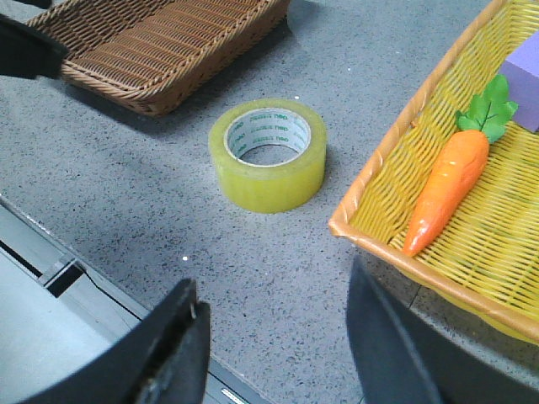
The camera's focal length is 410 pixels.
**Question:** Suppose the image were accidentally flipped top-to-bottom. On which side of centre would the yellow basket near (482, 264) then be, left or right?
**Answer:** Right

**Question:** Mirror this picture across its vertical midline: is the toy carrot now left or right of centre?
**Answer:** Left

